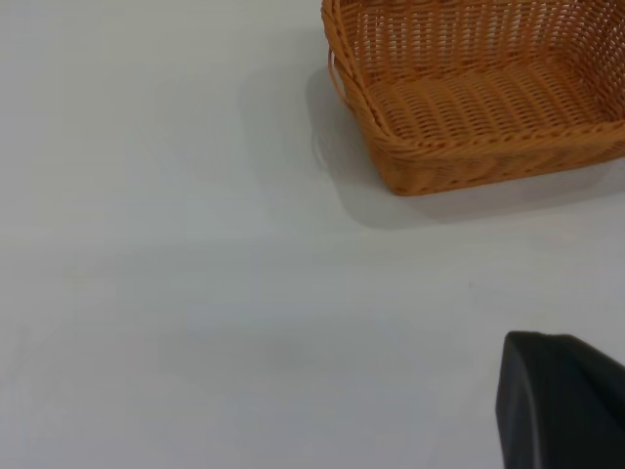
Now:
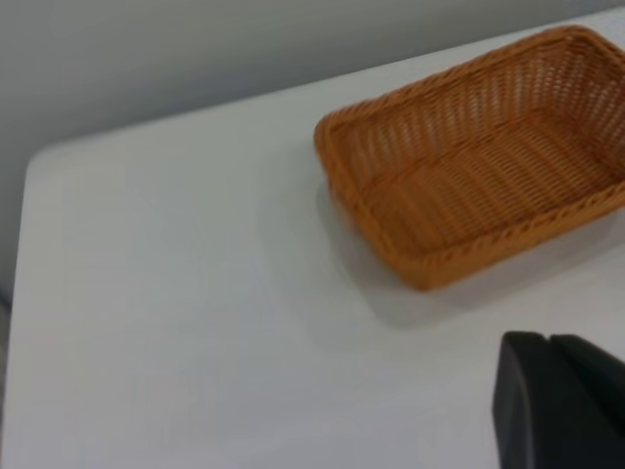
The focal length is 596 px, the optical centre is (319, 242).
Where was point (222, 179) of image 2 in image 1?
[210, 37]
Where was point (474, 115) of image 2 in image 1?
[490, 35]
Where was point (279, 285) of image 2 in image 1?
[250, 154]
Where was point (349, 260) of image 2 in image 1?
[330, 144]
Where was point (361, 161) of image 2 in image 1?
[365, 51]
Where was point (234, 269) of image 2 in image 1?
[205, 128]
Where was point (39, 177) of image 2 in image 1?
out of view
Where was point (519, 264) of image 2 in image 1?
[505, 183]
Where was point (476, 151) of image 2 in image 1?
[482, 75]
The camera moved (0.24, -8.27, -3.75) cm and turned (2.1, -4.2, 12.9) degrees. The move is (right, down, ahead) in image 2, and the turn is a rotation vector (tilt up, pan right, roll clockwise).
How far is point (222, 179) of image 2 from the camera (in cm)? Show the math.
Match in image 1: (210, 37)
Lens distortion: small
With the camera's turn undone = (210, 37) rotated by (-2.1, 4.2, -12.9) degrees = (216, 87)
Shift in y = 87 − 179 = -92 px
Pixels from centre = 87 − 242 = -155 px
Depth = (focal length × move down − pixels from centre × move ahead) ÷ shift = (596 × (-8.27) − (-155) × (-3.75)) ÷ (-92) = (-4928.92 − 581.25) ÷ (-92) = -5510.17 ÷ (-92) = 59.9 cm
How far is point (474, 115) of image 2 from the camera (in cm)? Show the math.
Match in image 1: (490, 35)
Lens distortion: small
With the camera's turn undone = (490, 35) rotated by (-2.1, 4.2, -12.9) degrees = (486, 17)
Shift in y = 17 − 115 = -98 px
Pixels from centre = 17 − 242 = -225 px
Depth = (focal length × move down − pixels from centre × move ahead) ÷ shift = (596 × (-8.27) − (-225) × (-3.75)) ÷ (-98) = (-4928.92 − 843.75) ÷ (-98) = -5772.67 ÷ (-98) = 58.9 cm
